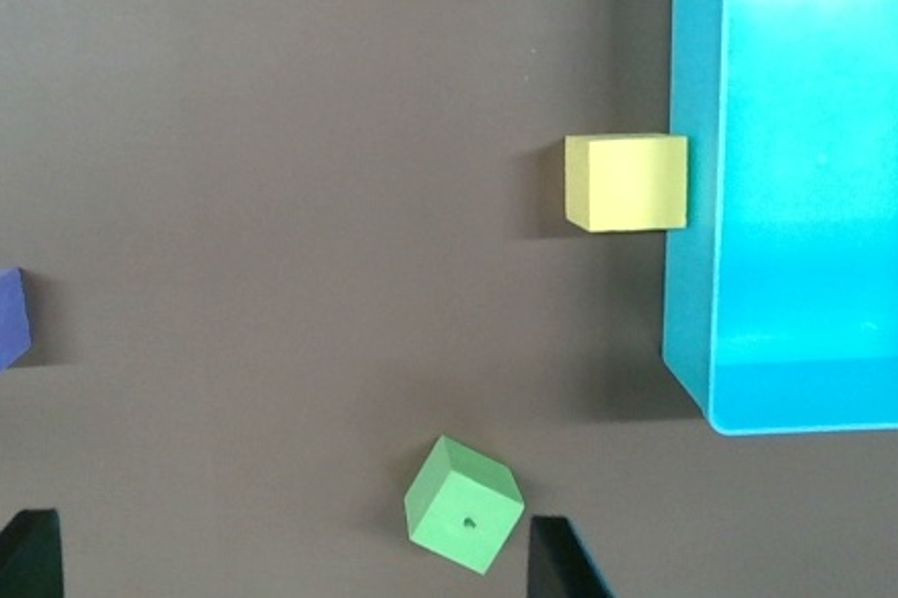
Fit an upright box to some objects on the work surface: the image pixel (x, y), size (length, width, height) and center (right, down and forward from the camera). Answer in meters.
yellow block: [621, 181], [0.069, 0.060, 0.062], [0.115, -0.083, 0.554] m

